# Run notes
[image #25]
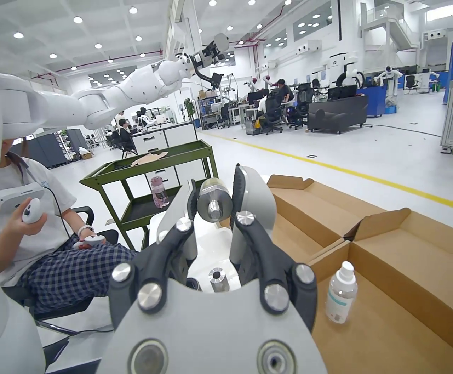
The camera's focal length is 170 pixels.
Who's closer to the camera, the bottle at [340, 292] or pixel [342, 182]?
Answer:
the bottle at [340, 292]
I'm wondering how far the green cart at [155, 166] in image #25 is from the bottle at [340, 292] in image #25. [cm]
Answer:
90.7 centimeters
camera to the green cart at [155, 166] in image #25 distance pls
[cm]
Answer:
93.2 centimeters
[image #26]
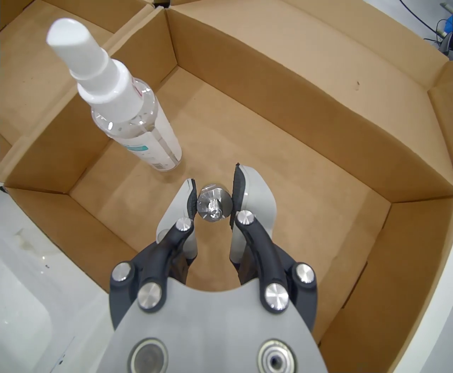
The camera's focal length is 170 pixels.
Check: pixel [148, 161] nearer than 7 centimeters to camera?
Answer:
no
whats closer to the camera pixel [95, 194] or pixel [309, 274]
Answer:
pixel [309, 274]
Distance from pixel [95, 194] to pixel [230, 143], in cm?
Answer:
15.8 centimeters
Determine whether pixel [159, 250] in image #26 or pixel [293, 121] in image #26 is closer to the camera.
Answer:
pixel [159, 250] in image #26
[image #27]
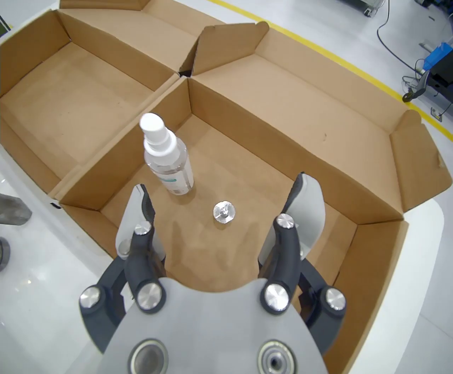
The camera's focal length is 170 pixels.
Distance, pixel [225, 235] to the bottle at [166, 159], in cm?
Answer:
13.2 centimeters
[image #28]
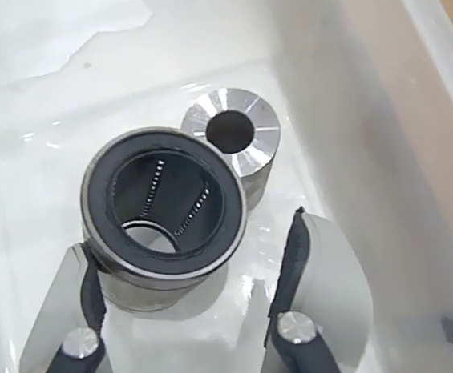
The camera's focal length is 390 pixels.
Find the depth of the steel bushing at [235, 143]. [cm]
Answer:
16.0 centimeters
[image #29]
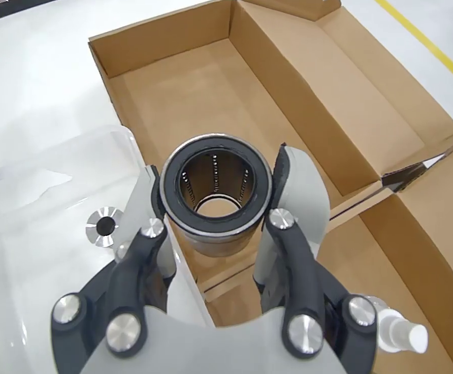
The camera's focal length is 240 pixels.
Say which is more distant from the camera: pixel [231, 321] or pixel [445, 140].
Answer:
pixel [445, 140]
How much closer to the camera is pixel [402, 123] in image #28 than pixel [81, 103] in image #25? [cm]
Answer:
37.6 centimeters
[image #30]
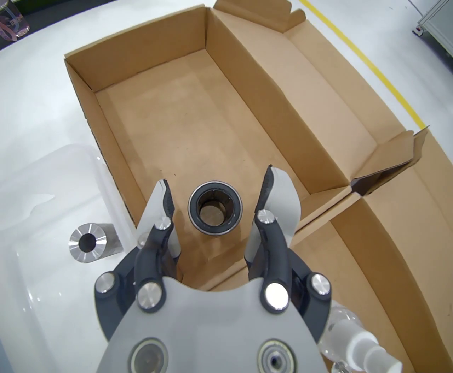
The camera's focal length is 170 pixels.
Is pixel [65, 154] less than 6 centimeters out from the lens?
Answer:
no
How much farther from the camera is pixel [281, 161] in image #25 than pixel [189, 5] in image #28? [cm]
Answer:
235.6 centimeters
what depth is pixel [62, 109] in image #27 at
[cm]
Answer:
27.5 centimeters
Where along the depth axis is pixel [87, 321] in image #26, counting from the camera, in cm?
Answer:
16.2 centimeters
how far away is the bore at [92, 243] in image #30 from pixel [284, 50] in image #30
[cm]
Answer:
39.4 centimeters
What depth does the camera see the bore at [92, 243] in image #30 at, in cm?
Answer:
16.5 centimeters
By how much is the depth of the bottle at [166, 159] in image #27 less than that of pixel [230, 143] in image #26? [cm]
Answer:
5.1 centimeters
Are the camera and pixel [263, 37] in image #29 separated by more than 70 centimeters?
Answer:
no
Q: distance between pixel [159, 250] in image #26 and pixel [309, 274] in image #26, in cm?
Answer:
6.5 centimeters
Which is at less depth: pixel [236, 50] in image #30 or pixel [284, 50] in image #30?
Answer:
pixel [236, 50] in image #30
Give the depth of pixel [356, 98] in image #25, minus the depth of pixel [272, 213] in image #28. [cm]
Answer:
258.6 centimeters
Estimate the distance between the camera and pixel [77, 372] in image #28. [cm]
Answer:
7.5 centimeters
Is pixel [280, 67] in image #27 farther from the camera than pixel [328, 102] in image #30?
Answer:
yes
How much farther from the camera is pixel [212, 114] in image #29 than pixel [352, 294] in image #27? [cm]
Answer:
15.3 centimeters
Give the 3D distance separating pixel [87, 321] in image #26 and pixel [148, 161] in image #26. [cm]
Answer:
17.9 centimeters
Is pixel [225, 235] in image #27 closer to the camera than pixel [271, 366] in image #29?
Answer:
no
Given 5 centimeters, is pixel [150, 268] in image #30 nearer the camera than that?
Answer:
no
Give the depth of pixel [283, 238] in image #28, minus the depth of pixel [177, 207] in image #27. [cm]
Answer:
-4.7 centimeters
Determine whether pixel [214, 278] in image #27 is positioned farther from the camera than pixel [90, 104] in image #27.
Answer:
no
